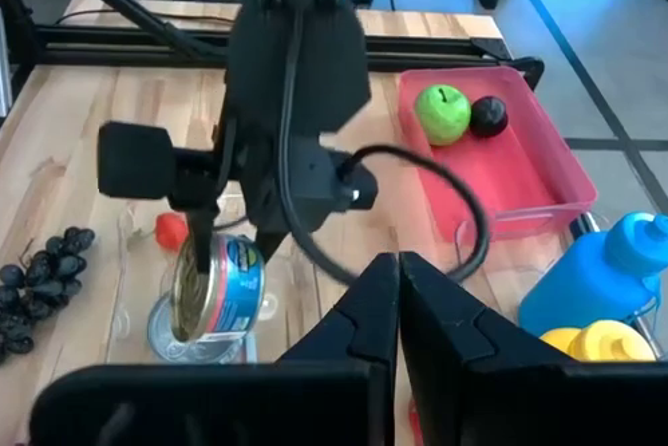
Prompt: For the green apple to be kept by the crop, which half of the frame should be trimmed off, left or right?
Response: left

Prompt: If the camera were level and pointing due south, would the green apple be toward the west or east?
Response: west

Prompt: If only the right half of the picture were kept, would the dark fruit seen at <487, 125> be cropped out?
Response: no

